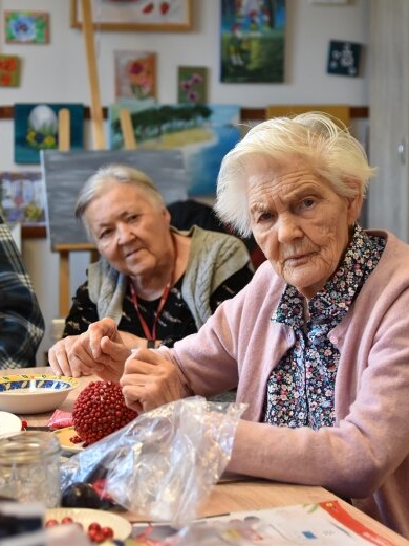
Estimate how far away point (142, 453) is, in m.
1.168
